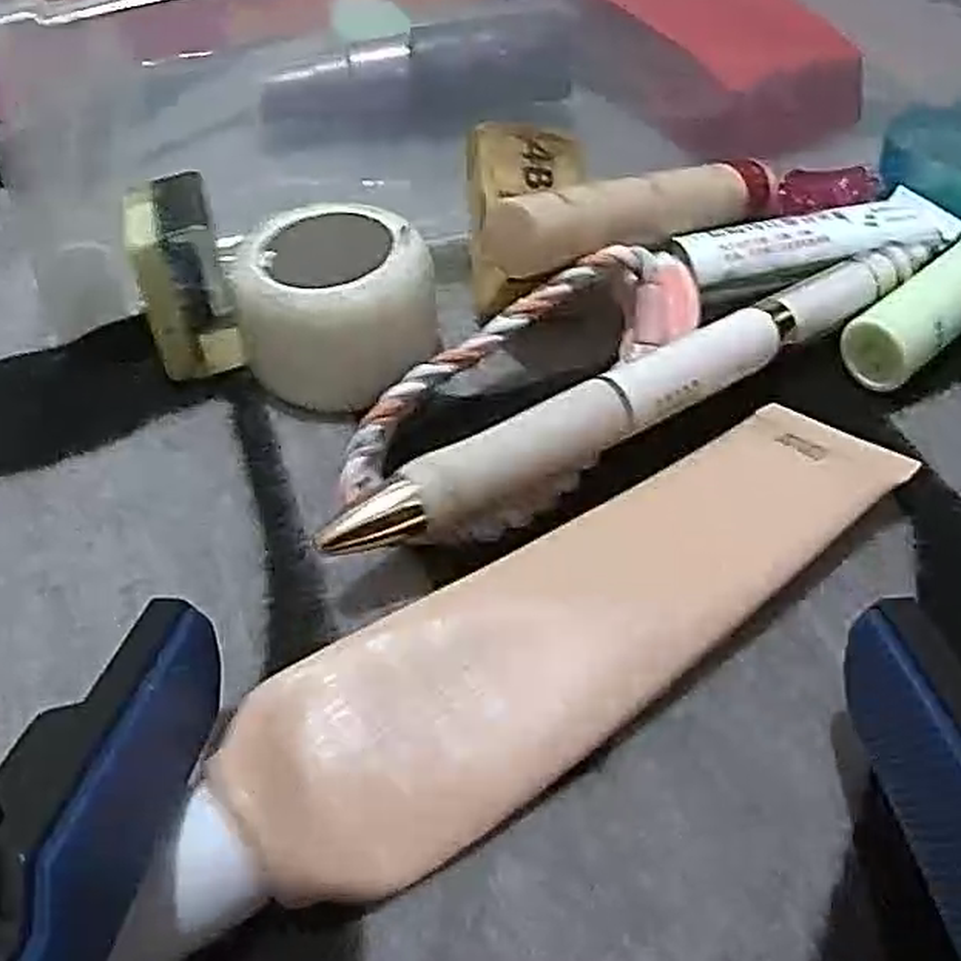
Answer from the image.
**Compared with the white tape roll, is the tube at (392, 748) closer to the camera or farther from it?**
Closer

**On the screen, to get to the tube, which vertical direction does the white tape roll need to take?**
Down

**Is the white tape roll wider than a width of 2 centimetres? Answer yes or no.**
Yes

